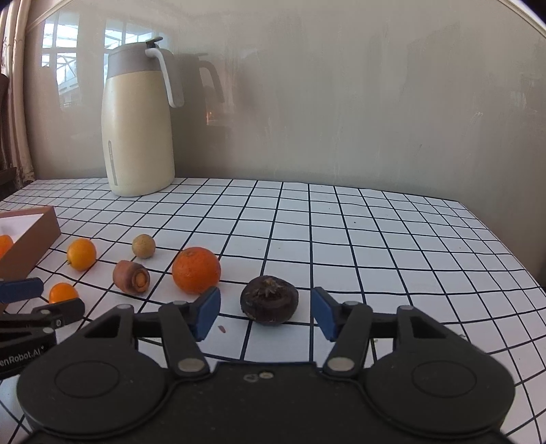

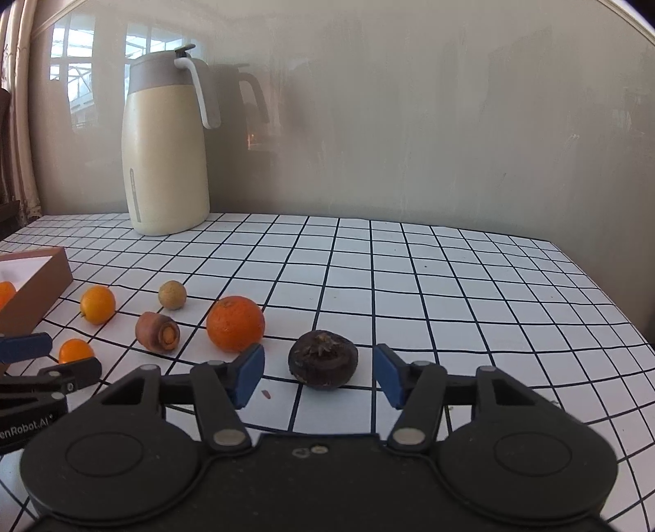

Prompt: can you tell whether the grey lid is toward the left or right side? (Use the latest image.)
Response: Left.

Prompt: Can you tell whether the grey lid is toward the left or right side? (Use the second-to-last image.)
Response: Left.

